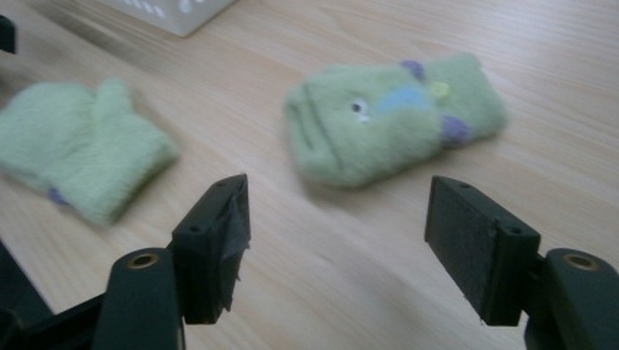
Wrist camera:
Prompt: how far away is pixel (467, 190) from the camera in this shot
In centimetres, please. A rough figure will do. Leave out the unit.
Response: 8

Prompt: I'm wondering how far pixel (453, 142) is from pixel (467, 190). In centimetres, please. A rough figure will do. Leave out the unit.
Response: 8

Prompt: Pixel (453, 142) — depth (centimetres)? A rough figure will do. Leave out the unit.
Response: 16

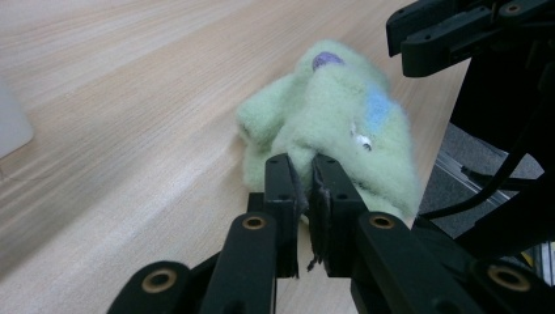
Prompt: how far away is pixel (351, 246) from the camera in this shot
In centimetres, please. A rough figure will do. Leave out the unit.
Response: 7

Prompt: I'm wondering how far pixel (104, 73) is from pixel (144, 26). In centimetres, please. A rough figure will do. Leave out the unit.
Response: 5

Prompt: Pixel (165, 127) — depth (centimetres)? A rough figure will do. Leave out the unit.
Response: 15

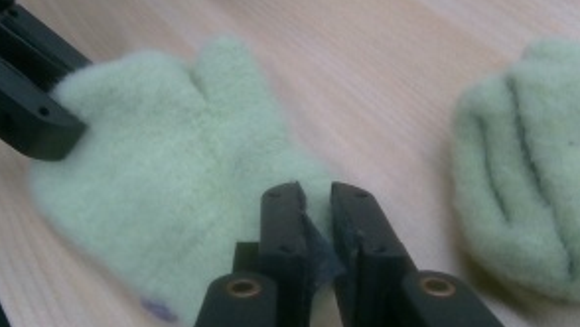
Prompt: how far away is pixel (145, 103) from the camera in this shot
In centimetres, please. A rough figure will do. Leave out the unit.
Response: 12

Prompt: I'm wondering how far pixel (81, 138) is from pixel (389, 182). In centimetres, please. A rough figure will do. Leave out the unit.
Response: 9

Prompt: Pixel (158, 95) — depth (centimetres)? A rough figure will do. Leave out the unit.
Response: 12

